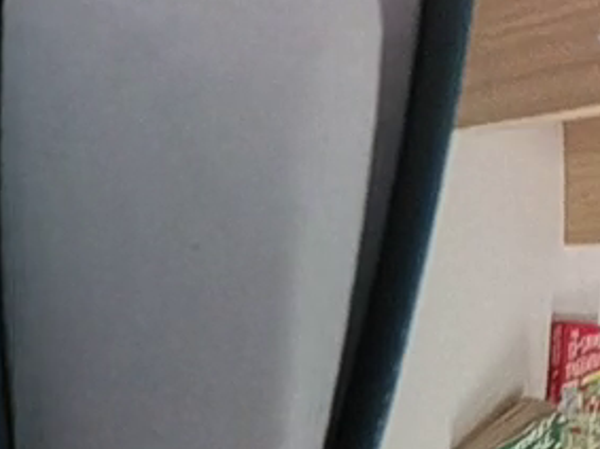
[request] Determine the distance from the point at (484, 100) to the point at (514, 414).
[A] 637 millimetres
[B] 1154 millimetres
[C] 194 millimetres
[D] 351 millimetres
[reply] [D] 351 millimetres
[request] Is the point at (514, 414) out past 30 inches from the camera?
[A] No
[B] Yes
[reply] [A] No
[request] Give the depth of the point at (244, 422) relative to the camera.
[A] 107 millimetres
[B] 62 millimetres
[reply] [B] 62 millimetres
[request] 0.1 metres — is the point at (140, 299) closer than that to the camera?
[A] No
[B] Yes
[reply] [B] Yes
